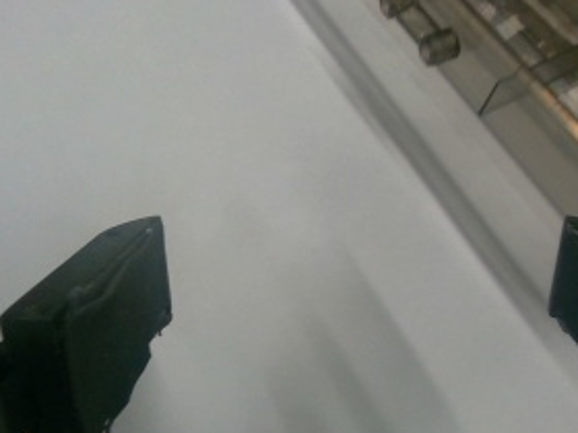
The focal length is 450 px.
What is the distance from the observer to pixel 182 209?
16.2 cm

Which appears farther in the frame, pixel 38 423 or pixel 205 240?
pixel 205 240

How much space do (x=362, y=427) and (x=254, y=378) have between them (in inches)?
1.44

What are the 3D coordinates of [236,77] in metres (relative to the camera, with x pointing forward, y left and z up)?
(0.190, 0.022, 0.059)

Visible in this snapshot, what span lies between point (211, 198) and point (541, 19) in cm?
17.9

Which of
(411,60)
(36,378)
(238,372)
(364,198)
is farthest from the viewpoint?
(411,60)

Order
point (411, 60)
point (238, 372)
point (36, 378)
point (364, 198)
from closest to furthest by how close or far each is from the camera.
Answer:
point (36, 378), point (238, 372), point (364, 198), point (411, 60)

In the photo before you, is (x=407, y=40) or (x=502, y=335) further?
(x=407, y=40)

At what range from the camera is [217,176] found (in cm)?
16.9

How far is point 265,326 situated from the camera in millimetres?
147

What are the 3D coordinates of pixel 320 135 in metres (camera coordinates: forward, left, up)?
(0.182, -0.013, 0.033)

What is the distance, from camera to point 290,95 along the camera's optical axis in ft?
0.619

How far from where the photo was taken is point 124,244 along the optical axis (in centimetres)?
8.2

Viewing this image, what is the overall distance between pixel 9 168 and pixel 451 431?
17.2 cm

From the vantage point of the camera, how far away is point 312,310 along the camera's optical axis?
5.95 inches

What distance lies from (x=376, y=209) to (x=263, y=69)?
7.9cm

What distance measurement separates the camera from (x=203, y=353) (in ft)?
0.467

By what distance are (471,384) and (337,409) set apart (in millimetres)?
46

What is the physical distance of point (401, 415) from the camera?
0.140 meters

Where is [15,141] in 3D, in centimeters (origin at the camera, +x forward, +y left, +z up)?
(16.7, 9.7, 2.7)

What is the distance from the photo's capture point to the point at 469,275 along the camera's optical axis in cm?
16.1

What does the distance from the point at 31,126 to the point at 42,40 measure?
43 mm

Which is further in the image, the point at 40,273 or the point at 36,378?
the point at 40,273
